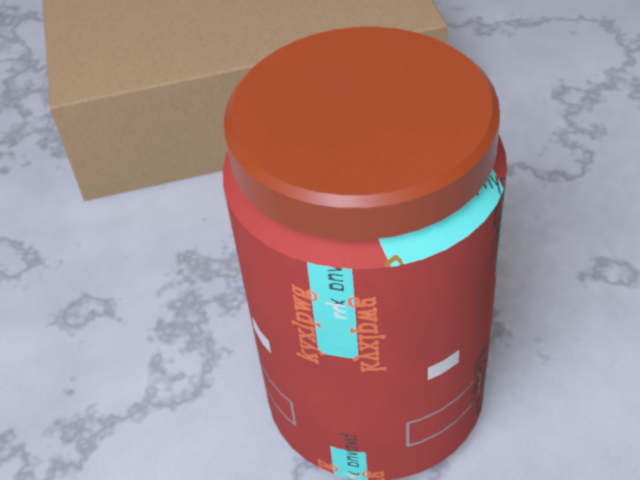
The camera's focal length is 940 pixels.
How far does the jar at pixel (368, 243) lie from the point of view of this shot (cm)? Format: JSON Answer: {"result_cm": 22.5}
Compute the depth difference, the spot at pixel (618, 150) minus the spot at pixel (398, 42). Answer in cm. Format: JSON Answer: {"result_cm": 15.5}
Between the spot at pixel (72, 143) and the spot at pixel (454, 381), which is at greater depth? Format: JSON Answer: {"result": "spot at pixel (72, 143)"}
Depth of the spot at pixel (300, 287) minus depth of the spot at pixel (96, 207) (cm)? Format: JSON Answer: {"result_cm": -17.0}
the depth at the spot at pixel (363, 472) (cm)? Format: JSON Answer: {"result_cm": 30.0}
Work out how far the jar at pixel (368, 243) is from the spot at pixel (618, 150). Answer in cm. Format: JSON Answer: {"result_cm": 22.1}
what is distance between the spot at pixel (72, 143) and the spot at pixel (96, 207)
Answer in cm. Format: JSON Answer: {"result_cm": 3.4}
